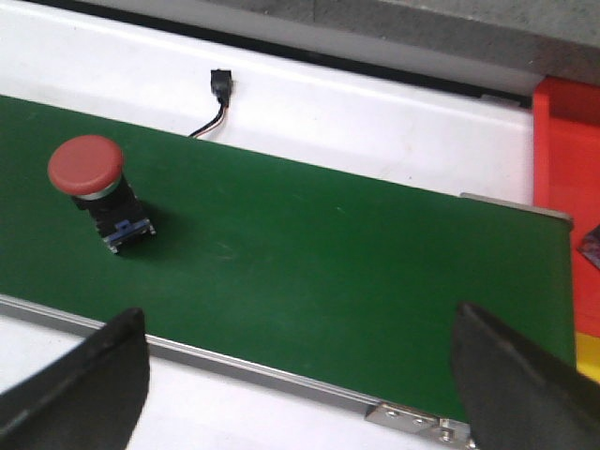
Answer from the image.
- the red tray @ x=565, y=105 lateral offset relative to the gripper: 9.8 inches right
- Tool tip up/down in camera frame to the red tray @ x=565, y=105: up
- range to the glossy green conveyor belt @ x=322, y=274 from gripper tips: 7.2 inches
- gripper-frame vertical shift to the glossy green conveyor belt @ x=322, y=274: 2.8 inches down
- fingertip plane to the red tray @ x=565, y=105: 13.9 inches
